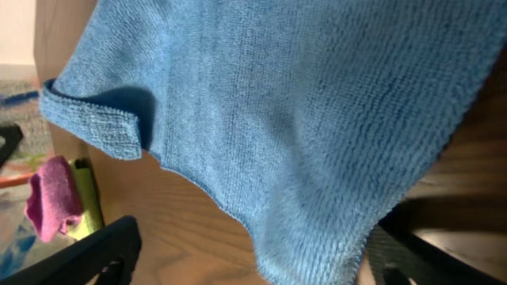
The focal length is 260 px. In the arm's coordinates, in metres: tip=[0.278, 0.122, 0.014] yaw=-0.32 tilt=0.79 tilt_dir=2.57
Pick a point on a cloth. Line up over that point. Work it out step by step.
Cloth: at (53, 209)
Going straight down, the gripper lands at: (298, 206)
Error right in the image: about -0.413 m
Error up in the image: about -0.146 m
Image right, in the arm's axes = (cos(yaw), sin(yaw)) = (cos(-0.32), sin(-0.32)) = (0.949, -0.315)
Image up, in the arm's axes = (-sin(yaw), cos(yaw)) = (0.315, 0.949)
Move = error right * image right + error up * image up = -0.413 * (0.949, -0.315) + (-0.146) * (0.315, 0.949) = (-0.438, -0.008) m
New position = tip + move = (0.278, 0.122) + (-0.438, -0.008) = (-0.160, 0.114) m
Distance to move = sqrt((-0.438)^2 + (-0.008)^2) = 0.438 m
Lined up before moving (within 0.02 m)? 0.438 >= 0.02, so no
